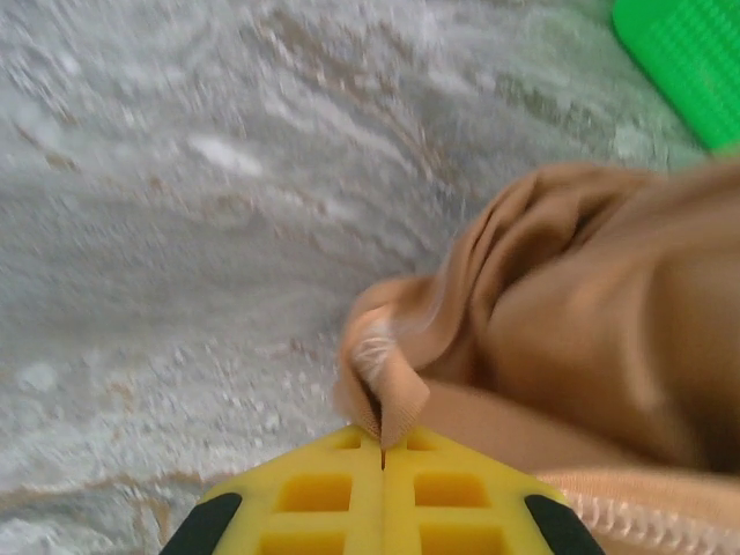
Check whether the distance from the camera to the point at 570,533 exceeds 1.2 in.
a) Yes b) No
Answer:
a
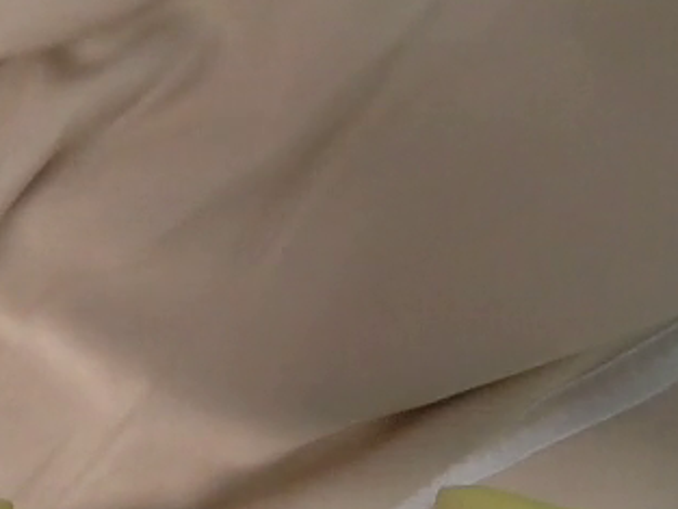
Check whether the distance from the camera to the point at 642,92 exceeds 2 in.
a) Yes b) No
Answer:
a
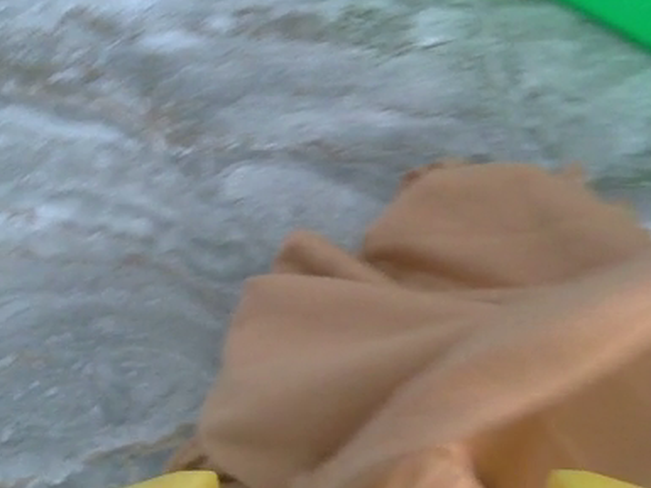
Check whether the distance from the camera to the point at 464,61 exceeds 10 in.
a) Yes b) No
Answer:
a
